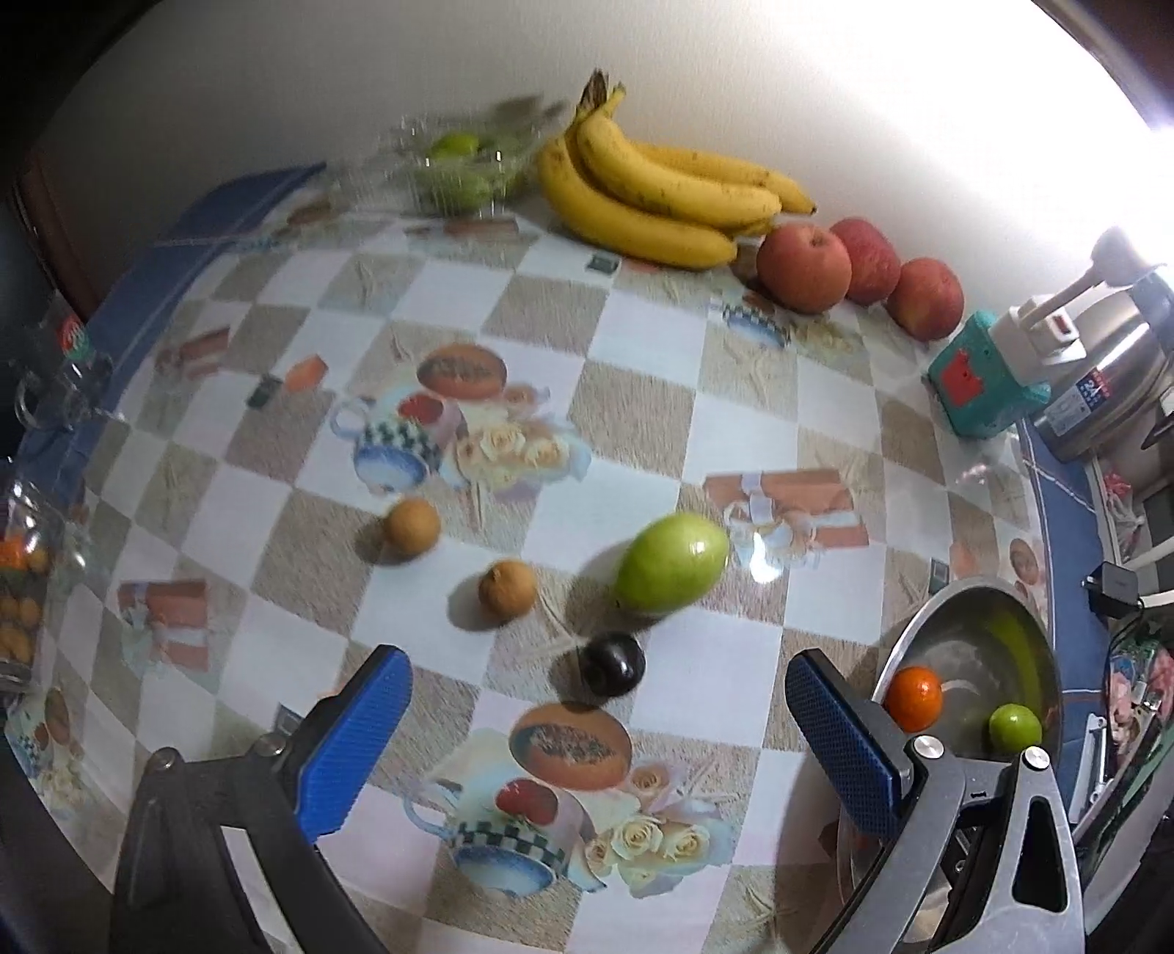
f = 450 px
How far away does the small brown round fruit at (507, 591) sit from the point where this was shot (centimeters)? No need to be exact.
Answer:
18
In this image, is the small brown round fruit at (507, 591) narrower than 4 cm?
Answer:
Yes.
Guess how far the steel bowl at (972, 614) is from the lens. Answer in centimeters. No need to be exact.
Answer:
21
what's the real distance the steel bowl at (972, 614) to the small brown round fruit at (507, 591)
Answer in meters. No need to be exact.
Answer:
0.28
